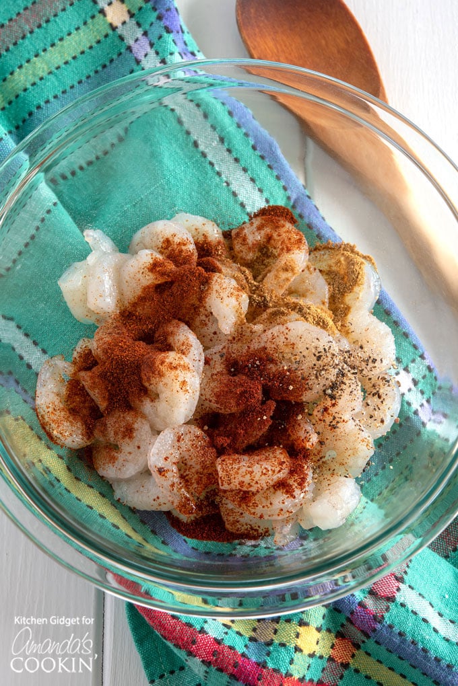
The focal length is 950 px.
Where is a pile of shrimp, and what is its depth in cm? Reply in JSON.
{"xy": [225, 373], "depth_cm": 43.4}
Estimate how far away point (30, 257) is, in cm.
47.7
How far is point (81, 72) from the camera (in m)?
0.514
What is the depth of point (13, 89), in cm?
50.6
